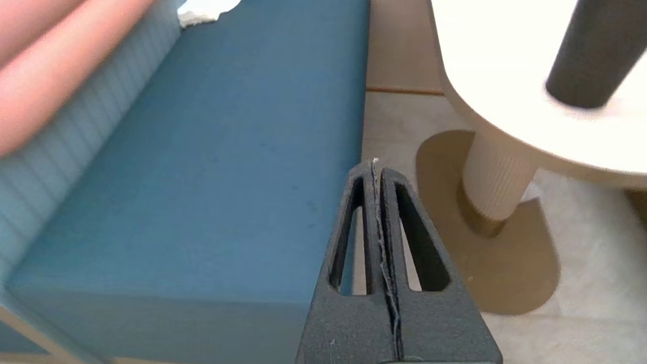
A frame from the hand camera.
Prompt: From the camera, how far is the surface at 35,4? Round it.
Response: 0.6 m.

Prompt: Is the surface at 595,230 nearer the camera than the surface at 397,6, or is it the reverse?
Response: The surface at 595,230.

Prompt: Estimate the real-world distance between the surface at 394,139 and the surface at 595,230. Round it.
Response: 0.7 m.

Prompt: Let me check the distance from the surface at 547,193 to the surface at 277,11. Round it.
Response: 1.1 m.

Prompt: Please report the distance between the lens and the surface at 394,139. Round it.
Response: 1.6 m.

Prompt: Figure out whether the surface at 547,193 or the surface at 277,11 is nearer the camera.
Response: The surface at 277,11.

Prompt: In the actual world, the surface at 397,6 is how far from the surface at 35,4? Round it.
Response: 1.2 m.

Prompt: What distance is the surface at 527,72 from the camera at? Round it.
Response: 0.4 m.

